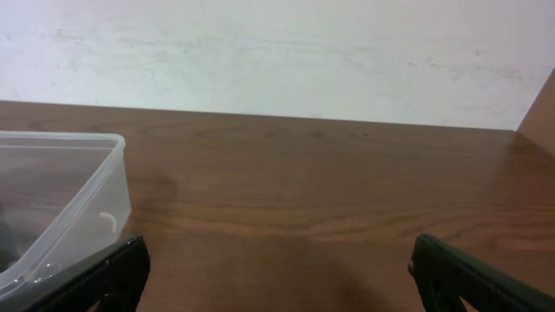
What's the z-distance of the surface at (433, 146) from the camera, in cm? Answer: Looks like 54 centimetres.
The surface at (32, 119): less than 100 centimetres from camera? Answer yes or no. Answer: yes
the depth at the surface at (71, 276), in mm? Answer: 64 millimetres, roughly.
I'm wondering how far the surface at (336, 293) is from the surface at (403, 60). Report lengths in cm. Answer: I'd say 48 centimetres.
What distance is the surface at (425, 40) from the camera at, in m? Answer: About 0.54 metres.
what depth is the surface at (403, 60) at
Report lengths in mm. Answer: I'd say 557 millimetres.
